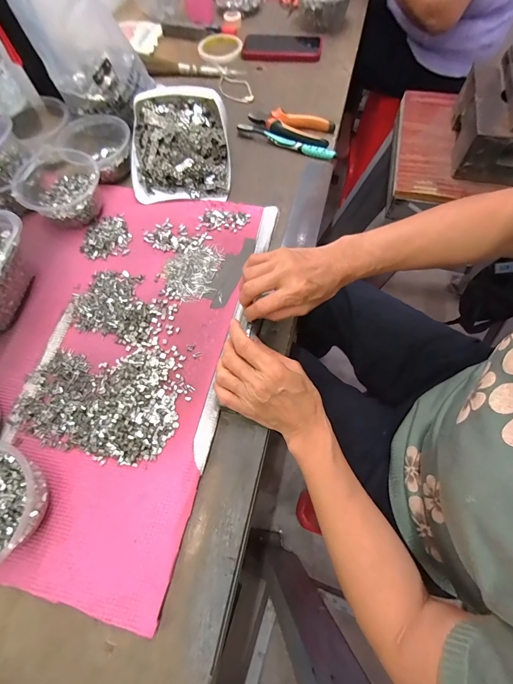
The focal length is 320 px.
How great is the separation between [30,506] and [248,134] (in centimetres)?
62.9

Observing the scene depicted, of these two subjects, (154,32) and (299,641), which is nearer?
(299,641)

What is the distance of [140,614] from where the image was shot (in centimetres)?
29.1

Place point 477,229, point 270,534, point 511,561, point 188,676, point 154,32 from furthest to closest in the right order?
point 270,534, point 154,32, point 477,229, point 188,676, point 511,561

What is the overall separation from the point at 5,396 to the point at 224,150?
0.466 metres

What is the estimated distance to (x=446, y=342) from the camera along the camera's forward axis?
53.2 cm

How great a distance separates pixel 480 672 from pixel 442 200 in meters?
0.605

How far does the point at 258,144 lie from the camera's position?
0.569 m

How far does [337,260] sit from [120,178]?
404mm

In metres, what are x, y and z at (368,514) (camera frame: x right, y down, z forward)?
(0.114, 0.176, 0.324)

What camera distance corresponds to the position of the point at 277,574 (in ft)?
2.391

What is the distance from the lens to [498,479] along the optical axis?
23.4 centimetres

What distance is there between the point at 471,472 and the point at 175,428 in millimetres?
283

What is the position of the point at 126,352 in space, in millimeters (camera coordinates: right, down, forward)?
(-163, 13, 400)

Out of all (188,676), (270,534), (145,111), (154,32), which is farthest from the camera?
(270,534)

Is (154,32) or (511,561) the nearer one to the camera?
(511,561)

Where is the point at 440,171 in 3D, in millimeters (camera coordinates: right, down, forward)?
(330, -306, 570)

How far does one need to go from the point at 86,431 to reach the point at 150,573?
6.28 inches

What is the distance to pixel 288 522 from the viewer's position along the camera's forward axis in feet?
3.081

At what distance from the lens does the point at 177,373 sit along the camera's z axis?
38.6 cm

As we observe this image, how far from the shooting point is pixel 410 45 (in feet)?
2.983

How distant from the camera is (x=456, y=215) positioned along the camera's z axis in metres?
0.346

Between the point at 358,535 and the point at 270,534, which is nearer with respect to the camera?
the point at 358,535
